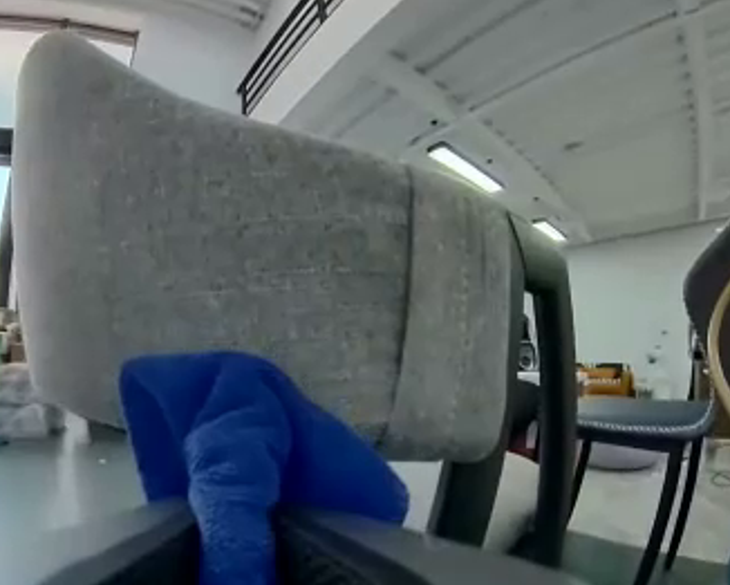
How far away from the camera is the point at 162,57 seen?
3032 millimetres

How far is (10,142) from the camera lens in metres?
1.998

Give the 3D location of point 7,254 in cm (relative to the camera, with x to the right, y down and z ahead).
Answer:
(-309.7, -47.1, 193.7)

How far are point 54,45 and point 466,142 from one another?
371.7 centimetres

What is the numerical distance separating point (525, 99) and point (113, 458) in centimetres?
389.6

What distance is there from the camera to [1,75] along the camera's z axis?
1.927 metres

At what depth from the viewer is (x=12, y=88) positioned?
2022 mm

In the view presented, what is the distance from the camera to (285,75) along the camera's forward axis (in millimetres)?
2536

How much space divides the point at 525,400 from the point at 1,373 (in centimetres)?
235.6

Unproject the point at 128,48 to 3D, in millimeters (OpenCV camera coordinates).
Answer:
(-2489, -3050, 2949)

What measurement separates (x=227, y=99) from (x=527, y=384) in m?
4.086

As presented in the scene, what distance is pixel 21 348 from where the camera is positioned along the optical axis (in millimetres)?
1349

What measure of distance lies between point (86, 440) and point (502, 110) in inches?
159.31

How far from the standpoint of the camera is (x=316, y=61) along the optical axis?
219.3cm

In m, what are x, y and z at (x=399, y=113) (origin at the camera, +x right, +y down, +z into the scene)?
(0.364, -1.556, 2.953)

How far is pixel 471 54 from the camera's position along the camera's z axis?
91.42 inches

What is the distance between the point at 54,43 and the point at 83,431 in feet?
7.654

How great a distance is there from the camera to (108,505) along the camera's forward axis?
31.02 inches
